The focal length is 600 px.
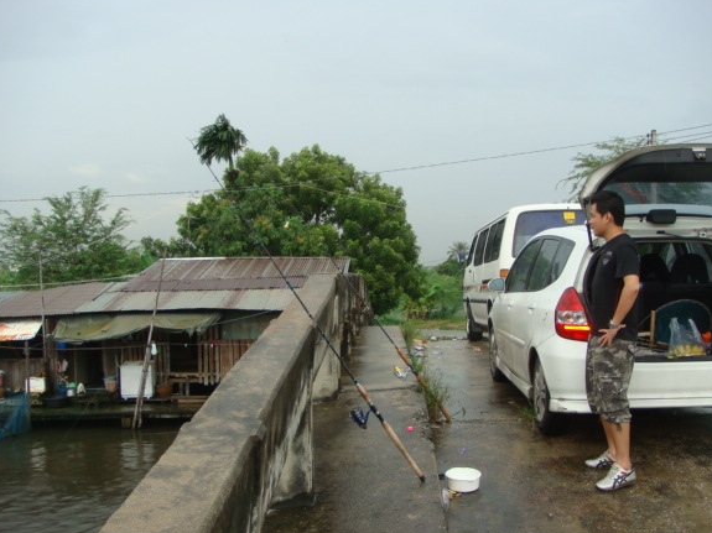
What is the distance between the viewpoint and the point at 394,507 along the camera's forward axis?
125 inches

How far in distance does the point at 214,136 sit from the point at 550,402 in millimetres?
28778

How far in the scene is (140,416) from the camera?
71.2ft

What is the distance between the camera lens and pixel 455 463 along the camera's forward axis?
13.5ft

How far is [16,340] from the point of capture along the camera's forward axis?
22.0 meters

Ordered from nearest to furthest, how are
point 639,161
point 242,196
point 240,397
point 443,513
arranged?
point 240,397 → point 443,513 → point 639,161 → point 242,196

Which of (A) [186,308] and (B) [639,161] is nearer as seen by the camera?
(B) [639,161]

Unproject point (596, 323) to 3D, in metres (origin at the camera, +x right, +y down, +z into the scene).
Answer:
(1.44, 0.34, 3.57)

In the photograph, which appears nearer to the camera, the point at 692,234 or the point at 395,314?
the point at 692,234

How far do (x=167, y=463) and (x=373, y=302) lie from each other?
25.7 m

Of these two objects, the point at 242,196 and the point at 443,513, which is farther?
the point at 242,196

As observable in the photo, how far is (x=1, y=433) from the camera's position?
21007 millimetres

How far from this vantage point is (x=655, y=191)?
4.39 m

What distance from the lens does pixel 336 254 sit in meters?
27.8

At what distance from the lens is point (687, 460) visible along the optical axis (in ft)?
12.9

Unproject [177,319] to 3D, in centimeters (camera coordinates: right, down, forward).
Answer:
(-576, 172, 1953)

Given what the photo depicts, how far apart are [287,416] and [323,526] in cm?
66

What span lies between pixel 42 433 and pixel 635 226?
23.1 meters

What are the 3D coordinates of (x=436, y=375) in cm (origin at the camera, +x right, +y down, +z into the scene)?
(99, 134, 736)

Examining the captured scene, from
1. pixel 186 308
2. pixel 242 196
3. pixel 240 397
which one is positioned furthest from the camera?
pixel 242 196

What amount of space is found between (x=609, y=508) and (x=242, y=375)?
2.15 meters

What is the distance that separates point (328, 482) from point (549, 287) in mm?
2169

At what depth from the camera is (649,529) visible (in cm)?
302
